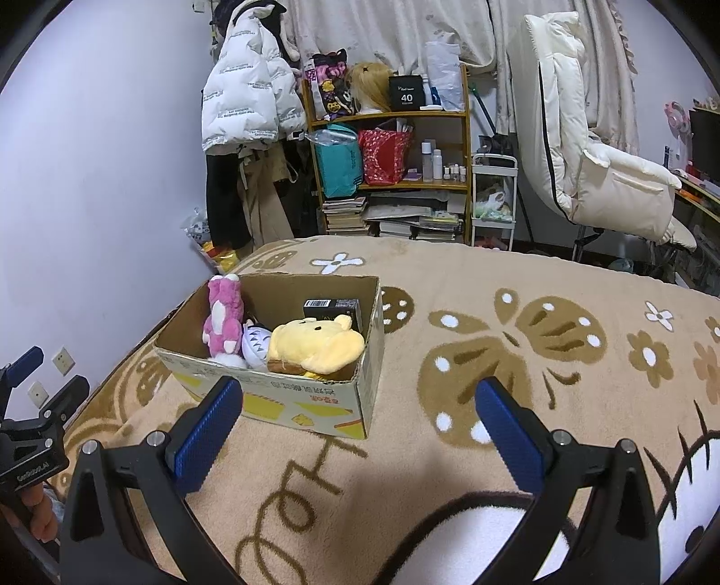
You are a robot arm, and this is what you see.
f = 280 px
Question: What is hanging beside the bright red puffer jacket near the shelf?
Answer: The puffer jacket near the shelf is white, not red, and dark clothes hang around it.

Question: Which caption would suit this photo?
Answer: A robot gripper reaches over a patterned blanket towards a box of soft toys in a cluttered bedroom.

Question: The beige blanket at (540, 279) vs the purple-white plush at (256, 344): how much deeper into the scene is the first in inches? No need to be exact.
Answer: Measured from the camera, the beige blanket at (540, 279) sits behind the purple-white plush at (256, 344) by 6 inches.

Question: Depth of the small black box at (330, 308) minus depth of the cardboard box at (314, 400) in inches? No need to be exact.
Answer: The depth offset of the small black box at (330, 308) relative to the cardboard box at (314, 400) is 3 inches.

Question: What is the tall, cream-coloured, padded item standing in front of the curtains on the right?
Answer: An office chair

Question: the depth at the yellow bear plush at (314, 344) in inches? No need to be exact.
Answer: From the lens, the yellow bear plush at (314, 344) is about 9 inches away.

